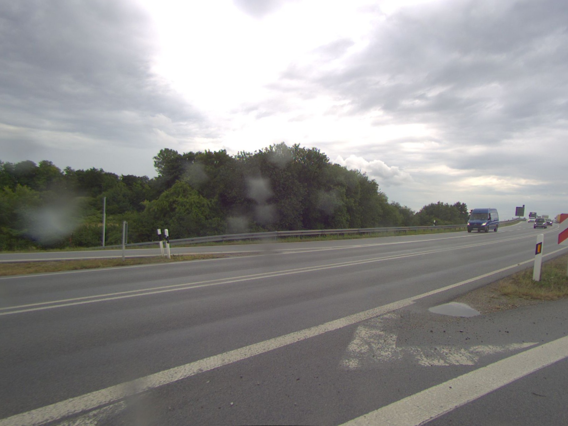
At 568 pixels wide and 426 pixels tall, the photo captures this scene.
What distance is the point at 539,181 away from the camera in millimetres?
9010

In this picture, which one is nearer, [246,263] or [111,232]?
[246,263]

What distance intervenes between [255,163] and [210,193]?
5551 millimetres

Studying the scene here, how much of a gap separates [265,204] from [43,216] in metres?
21.1

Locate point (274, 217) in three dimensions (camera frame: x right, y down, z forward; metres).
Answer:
(-1.05, 0.43, 37.34)

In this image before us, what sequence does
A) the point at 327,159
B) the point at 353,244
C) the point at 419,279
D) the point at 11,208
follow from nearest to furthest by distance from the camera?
the point at 419,279 < the point at 353,244 < the point at 11,208 < the point at 327,159

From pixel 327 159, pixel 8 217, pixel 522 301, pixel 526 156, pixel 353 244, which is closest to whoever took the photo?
pixel 522 301

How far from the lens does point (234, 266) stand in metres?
9.90

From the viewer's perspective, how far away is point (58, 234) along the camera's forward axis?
30614 mm

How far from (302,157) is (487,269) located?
106 ft

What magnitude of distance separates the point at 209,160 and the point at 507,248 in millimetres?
31011

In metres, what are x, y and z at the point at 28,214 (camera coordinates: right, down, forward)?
(-22.54, 0.13, 30.31)

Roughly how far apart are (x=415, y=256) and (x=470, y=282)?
509cm

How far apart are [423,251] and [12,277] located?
13474 mm

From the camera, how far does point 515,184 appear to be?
918cm

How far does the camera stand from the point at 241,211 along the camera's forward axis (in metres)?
39.9

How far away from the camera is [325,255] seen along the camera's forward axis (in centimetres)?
1302

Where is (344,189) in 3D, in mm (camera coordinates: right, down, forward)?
(7868, -2995, 46253)

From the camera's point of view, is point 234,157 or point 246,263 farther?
point 234,157

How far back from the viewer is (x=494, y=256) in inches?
358

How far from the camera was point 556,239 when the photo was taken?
28.6ft

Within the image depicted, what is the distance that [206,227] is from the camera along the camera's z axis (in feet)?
99.6

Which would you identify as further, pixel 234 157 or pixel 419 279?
pixel 234 157
